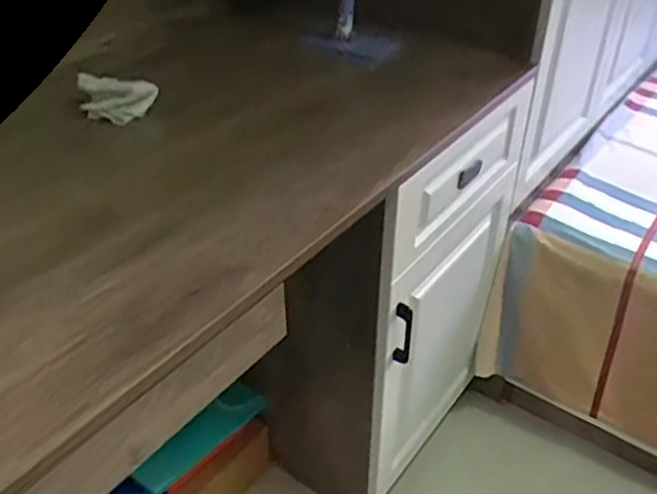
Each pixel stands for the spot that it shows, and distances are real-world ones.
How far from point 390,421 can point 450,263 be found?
1.283ft

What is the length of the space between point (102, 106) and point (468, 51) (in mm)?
508

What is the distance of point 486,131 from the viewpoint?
1117mm

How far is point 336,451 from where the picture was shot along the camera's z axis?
4.494ft

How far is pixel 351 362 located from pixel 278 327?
50.1 centimetres

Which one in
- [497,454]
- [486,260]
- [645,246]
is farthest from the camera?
[497,454]

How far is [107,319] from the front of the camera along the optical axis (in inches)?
22.97

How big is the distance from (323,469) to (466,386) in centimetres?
36.4

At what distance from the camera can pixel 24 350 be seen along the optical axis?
0.576m

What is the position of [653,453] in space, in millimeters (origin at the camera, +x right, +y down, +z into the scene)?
(642, 407, 1346)

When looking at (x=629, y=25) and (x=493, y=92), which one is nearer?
(x=493, y=92)

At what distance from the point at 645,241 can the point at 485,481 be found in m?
0.663

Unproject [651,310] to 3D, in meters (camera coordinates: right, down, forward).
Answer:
(0.554, 0.108, 1.170)

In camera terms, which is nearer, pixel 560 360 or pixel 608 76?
pixel 560 360

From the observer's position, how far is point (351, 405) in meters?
1.282

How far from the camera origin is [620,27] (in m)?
1.554

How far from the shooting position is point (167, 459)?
3.701 ft

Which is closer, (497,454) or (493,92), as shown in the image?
(493,92)

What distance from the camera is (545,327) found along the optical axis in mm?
1363

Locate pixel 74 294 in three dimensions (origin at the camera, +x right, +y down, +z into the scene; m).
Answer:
(-0.234, 0.044, 0.626)

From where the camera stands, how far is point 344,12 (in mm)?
1106

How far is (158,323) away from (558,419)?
1091mm

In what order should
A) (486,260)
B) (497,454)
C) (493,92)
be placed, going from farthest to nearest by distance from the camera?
(497,454) → (486,260) → (493,92)
